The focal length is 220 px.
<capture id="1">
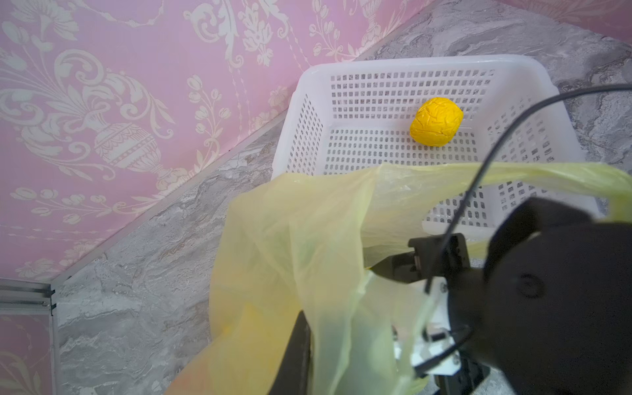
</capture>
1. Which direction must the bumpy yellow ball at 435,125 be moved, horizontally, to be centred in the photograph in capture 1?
left
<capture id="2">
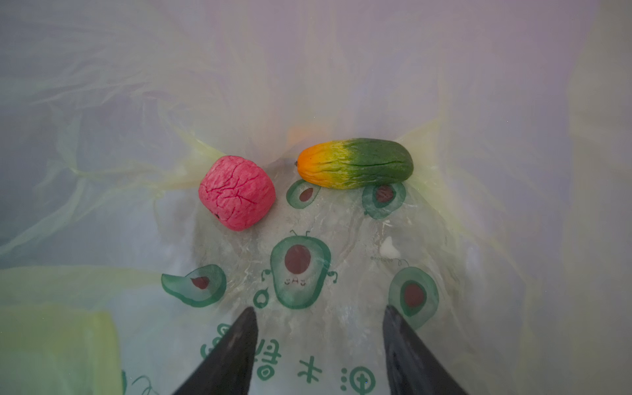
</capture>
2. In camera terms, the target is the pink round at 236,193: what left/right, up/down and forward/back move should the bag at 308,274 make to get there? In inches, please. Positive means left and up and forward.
[+2.6, +2.9, -0.4]
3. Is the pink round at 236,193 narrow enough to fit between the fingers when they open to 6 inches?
Yes.
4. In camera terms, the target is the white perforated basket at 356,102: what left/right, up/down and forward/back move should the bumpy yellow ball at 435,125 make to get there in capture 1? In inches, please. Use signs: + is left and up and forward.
[+4.3, +2.4, +2.7]
